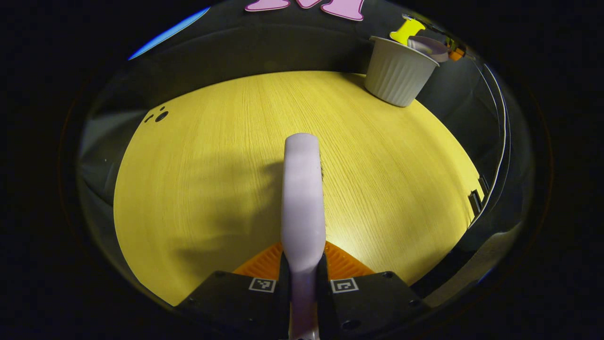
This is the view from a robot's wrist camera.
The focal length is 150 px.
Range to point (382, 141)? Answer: 25.1cm.
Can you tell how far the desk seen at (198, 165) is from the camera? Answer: 19.2cm.
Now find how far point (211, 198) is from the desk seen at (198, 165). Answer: 6.6cm.
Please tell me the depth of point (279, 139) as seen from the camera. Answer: 22.7cm.
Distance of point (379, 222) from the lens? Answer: 17.7cm.
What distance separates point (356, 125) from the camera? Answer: 26.6cm.
